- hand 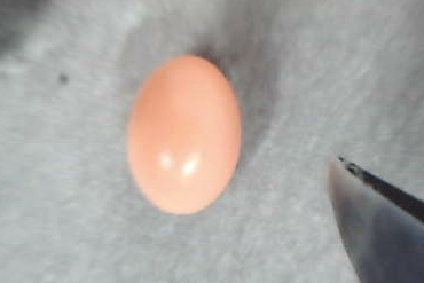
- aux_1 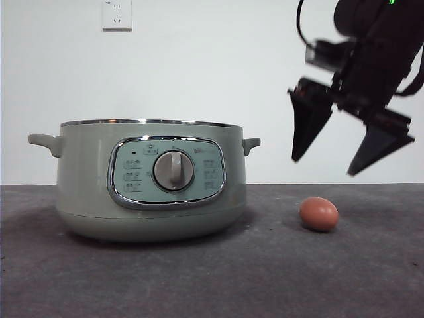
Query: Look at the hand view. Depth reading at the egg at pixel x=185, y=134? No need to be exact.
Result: Approximately 18 cm.
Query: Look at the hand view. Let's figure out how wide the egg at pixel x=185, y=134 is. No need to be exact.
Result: Approximately 4 cm.
